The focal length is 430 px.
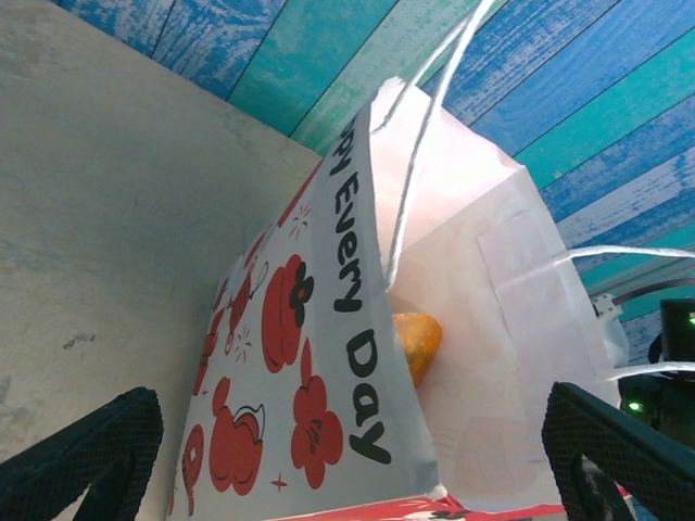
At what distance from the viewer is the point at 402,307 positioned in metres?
0.321

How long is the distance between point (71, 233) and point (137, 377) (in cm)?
12.8

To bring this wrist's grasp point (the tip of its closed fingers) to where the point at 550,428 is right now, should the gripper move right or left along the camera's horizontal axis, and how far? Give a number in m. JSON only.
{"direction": "right", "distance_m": 0.044}

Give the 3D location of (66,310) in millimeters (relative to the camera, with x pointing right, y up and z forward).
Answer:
(-209, -37, 311)

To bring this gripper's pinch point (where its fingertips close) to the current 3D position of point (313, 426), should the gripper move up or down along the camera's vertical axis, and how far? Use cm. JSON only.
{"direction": "down", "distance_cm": 3.0}

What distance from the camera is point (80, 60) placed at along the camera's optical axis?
41.8 cm

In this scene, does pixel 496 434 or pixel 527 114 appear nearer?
pixel 496 434

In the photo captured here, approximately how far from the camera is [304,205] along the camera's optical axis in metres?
0.218

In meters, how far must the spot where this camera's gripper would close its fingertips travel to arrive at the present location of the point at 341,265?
0.080

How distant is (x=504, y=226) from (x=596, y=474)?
212 mm

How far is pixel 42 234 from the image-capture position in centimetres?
32.4

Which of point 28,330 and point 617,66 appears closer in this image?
point 28,330

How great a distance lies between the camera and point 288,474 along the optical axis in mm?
170

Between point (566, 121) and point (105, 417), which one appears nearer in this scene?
point (105, 417)

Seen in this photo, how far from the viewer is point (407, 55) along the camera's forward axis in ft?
1.655

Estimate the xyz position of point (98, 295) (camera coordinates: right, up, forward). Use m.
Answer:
(-0.197, -0.027, 0.329)

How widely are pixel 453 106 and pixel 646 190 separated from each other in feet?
1.255

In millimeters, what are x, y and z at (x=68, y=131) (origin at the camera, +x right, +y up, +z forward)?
(-251, 116, 376)

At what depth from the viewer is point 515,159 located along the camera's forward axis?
634mm

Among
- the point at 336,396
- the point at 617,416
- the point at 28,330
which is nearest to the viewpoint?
the point at 617,416

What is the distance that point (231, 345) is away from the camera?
0.832ft

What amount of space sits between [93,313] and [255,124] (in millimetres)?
316

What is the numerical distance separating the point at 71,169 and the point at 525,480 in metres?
0.409

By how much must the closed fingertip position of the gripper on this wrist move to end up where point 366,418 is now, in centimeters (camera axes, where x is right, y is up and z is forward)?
(0.5, -1.7, 4.0)

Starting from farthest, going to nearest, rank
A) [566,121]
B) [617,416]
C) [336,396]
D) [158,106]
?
[566,121] > [158,106] > [336,396] > [617,416]

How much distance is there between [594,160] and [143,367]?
65.9 cm

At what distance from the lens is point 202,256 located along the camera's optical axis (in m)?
0.404
